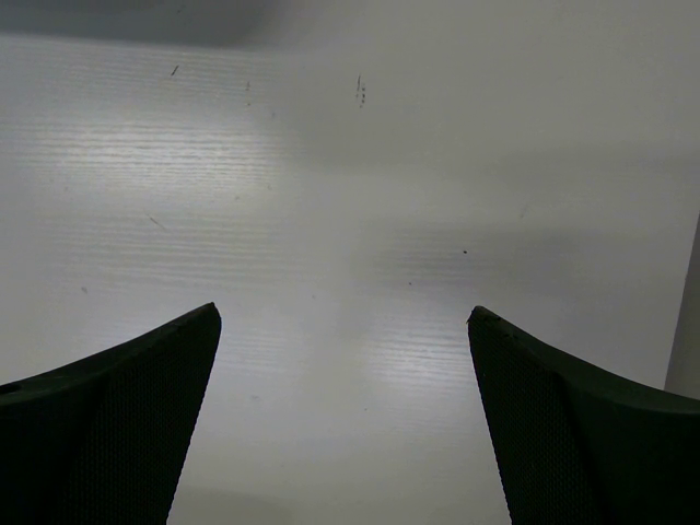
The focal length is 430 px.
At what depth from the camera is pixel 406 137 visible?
275mm

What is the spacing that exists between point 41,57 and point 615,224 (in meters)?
0.39

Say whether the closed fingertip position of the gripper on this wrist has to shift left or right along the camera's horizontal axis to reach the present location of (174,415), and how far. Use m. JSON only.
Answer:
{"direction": "left", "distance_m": 0.044}

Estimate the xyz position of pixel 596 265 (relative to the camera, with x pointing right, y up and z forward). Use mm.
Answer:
(163, -4, 293)

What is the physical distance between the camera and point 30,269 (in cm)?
29.2

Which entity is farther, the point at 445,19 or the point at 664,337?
the point at 664,337

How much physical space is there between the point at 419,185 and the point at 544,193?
83mm

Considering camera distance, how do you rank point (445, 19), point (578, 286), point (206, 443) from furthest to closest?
point (206, 443), point (578, 286), point (445, 19)

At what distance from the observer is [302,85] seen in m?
0.27

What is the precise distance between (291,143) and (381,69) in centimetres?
7.3

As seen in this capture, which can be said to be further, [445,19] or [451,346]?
[451,346]

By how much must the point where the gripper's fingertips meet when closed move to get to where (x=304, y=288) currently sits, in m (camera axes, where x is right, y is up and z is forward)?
(-0.032, -0.001, 0.147)

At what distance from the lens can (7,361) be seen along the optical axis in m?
0.31

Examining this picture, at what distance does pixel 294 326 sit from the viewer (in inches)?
11.87

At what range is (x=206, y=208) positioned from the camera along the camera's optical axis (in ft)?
0.93

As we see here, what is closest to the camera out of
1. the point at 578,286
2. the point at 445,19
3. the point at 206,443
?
the point at 445,19

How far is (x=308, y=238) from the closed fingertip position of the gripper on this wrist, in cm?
14.6

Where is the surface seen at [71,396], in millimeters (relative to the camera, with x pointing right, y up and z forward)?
(-50, -24, 74)

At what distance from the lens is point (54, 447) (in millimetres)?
70

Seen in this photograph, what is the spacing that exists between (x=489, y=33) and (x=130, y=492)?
28.6 cm

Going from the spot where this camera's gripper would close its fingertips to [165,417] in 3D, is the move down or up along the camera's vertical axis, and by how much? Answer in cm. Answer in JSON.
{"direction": "down", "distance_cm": 2.1}

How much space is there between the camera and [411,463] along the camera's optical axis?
324 mm

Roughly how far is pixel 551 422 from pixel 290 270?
0.23 m

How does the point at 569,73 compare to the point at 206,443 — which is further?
the point at 206,443

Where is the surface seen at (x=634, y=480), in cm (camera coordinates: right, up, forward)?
(3.9, -3.2, 6.1)

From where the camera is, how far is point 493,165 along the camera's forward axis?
0.916ft

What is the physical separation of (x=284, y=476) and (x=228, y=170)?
231 mm
